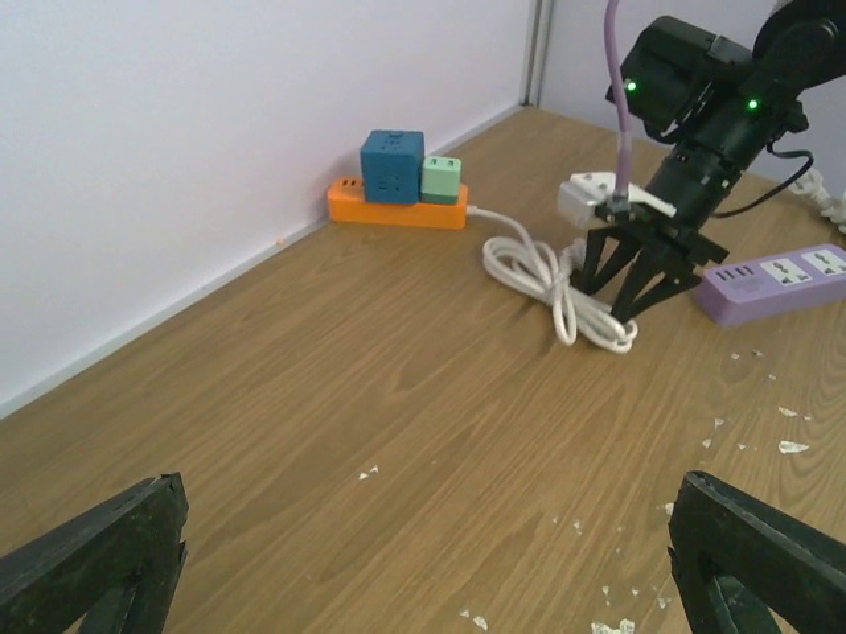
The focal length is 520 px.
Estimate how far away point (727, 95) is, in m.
0.382
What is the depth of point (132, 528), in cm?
7.9
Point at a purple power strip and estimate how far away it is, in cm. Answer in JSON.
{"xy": [756, 289], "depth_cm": 46.8}
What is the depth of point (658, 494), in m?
0.363
